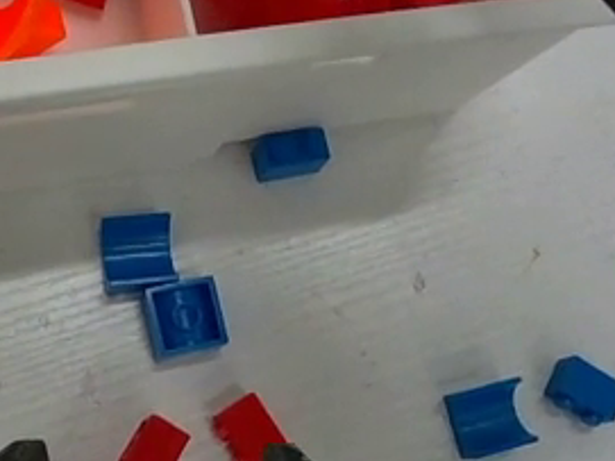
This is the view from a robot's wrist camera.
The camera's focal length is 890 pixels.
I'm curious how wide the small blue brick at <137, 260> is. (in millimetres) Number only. 15
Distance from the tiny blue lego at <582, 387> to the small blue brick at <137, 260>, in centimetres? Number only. 11.0
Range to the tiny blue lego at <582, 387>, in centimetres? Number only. 21.2
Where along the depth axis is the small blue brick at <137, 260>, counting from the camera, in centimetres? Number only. 20.0
